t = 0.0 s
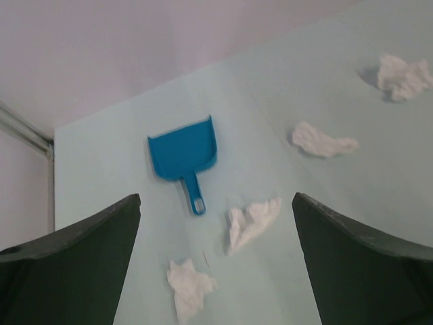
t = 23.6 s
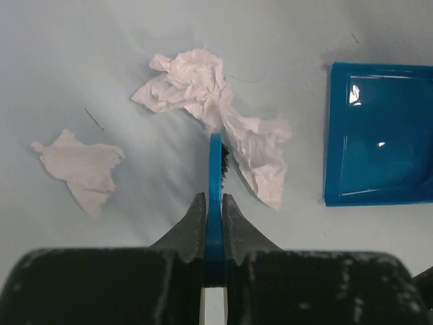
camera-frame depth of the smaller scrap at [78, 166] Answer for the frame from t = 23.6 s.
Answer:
23.7 centimetres
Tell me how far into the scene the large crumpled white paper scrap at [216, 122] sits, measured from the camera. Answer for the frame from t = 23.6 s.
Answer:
23.8 centimetres
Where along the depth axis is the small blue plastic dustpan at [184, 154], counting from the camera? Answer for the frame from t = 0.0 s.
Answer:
47.5 centimetres
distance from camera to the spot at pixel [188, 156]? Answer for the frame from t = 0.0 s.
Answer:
47.1 centimetres
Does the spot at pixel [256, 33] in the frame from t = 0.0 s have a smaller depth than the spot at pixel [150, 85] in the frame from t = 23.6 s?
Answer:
No
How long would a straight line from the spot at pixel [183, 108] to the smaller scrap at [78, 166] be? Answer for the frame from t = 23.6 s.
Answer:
10.9 centimetres
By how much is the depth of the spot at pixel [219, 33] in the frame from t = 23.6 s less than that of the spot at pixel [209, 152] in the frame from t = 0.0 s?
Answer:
24.4 centimetres
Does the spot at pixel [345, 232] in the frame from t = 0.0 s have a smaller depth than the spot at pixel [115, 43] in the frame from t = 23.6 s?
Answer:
Yes
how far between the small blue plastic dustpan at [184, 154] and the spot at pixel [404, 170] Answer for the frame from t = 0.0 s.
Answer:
35.0 centimetres
